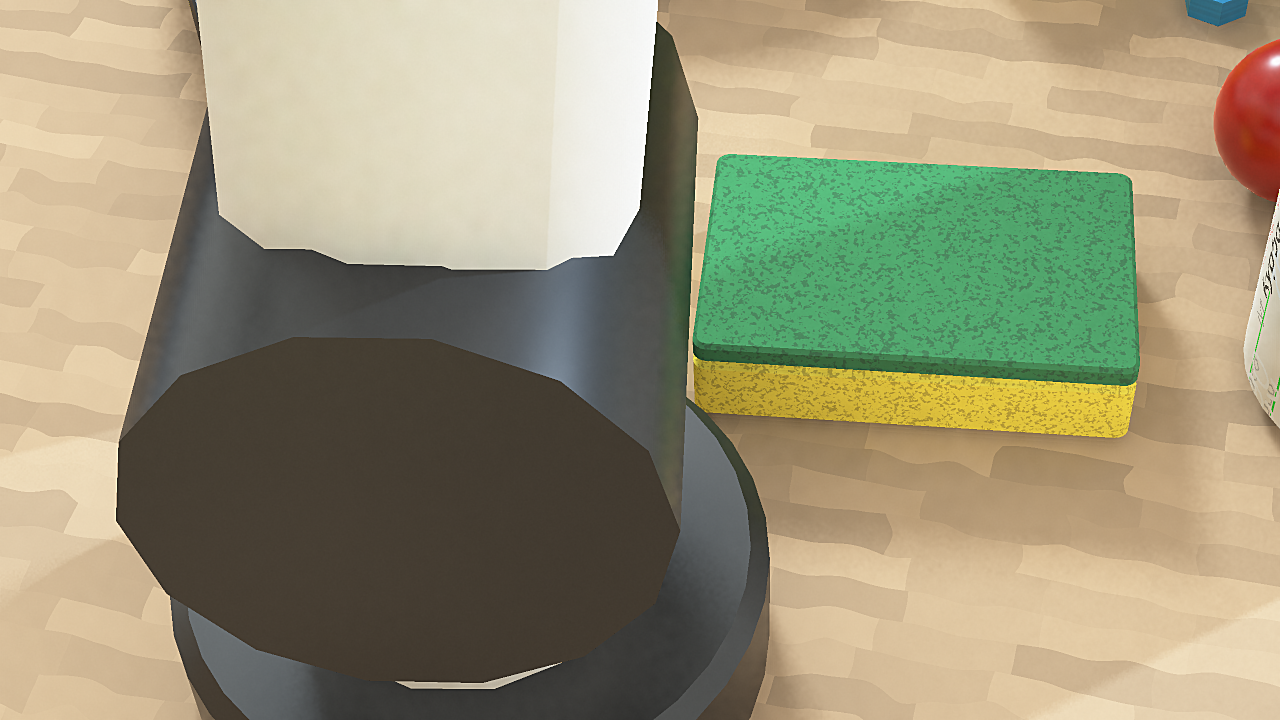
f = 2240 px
Prompt: Need depth of pixel (x=642, y=600) from the camera. Answer in cm.
Response: 39.5 centimeters

Prompt: Need depth of pixel (x=858, y=365) from the camera. Answer in cm.
Response: 51.8 centimeters

Prompt: Need depth of the sponge near (x=919, y=295) from the camera. Answer in cm.
Response: 52.8 centimeters

Prompt: Need depth of pixel (x=329, y=638) from the camera. Answer in cm.
Response: 40.8 centimeters

Prompt: Need depth of pixel (x=729, y=197) from the camera. Answer in cm.
Response: 55.3 centimeters

Prompt: Need depth of pixel (x=886, y=403) from the camera. Answer in cm.
Response: 52.7 centimeters

